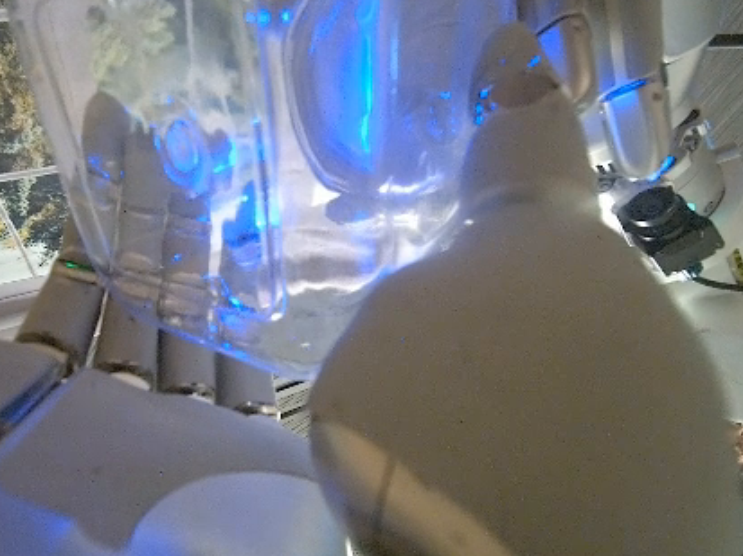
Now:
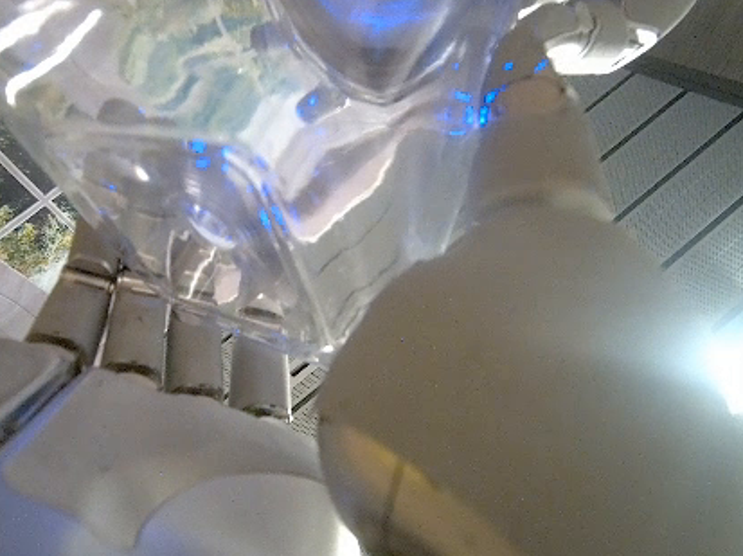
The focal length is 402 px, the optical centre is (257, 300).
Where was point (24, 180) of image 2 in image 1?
out of view
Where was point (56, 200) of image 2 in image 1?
out of view
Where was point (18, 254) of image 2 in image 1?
out of view
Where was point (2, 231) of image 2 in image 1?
out of view
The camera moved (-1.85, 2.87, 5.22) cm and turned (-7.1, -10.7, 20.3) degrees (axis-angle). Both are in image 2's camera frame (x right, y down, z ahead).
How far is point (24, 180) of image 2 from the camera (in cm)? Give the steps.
Match in image 1: out of view, so can't triangulate
Estimated depth: about 58.0 cm
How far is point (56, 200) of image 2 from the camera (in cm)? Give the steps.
Match in image 1: out of view, so can't triangulate
Estimated depth: about 62.1 cm
